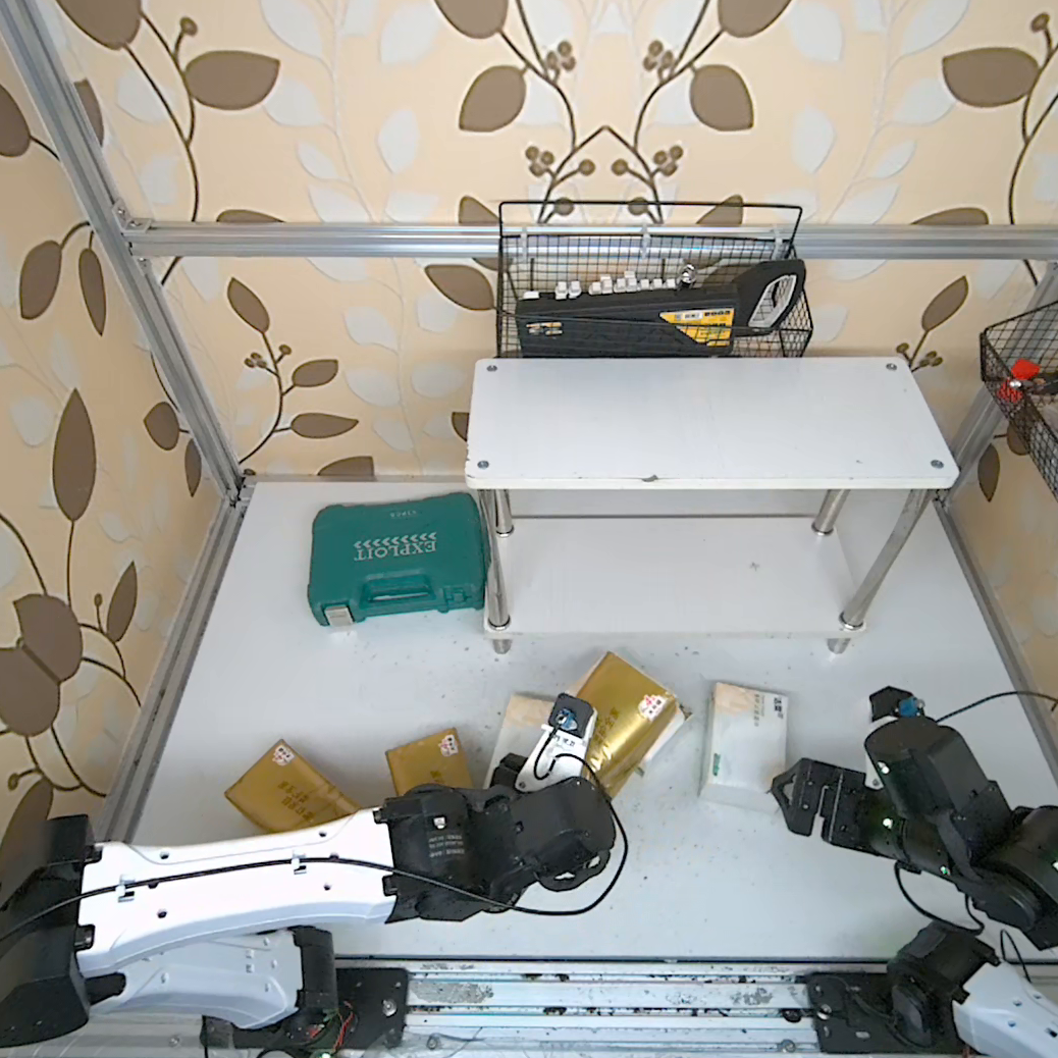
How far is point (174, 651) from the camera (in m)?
1.086
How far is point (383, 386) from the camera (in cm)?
112.2
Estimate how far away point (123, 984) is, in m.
0.488
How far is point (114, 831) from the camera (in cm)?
92.4
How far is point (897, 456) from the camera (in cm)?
77.0
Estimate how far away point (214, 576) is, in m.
1.141
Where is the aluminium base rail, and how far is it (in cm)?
(646, 1022), 75.3 cm
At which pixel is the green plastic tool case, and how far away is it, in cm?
(410, 557), 106.9 cm
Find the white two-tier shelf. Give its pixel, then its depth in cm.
(854, 433), 79.3 cm
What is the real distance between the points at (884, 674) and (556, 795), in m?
0.653
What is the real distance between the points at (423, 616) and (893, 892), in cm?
66.5
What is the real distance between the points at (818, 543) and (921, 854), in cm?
57.7
